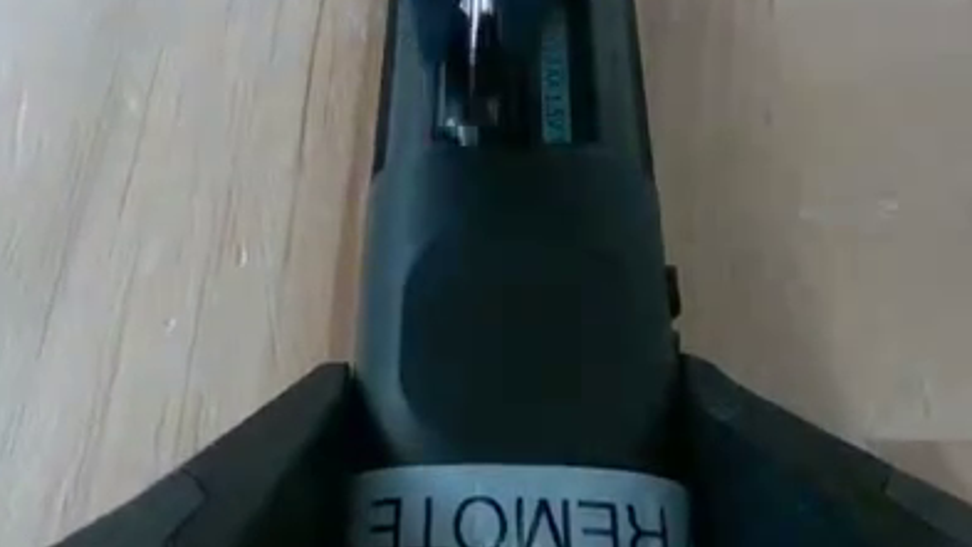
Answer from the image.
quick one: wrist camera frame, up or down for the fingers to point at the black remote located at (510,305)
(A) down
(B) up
(B) up
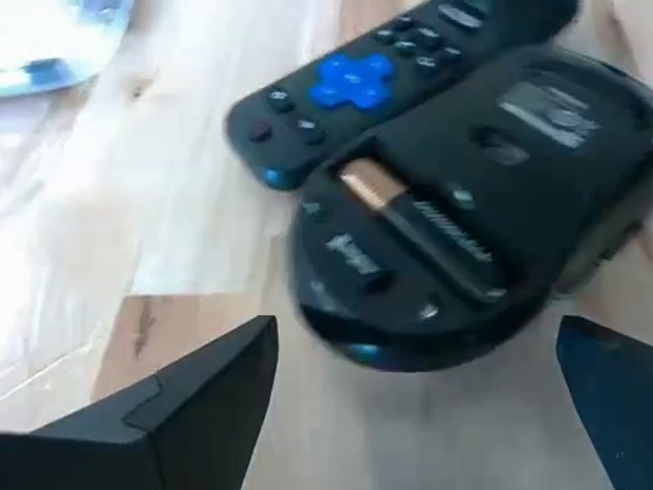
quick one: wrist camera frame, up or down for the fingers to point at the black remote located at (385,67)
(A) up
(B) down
(A) up
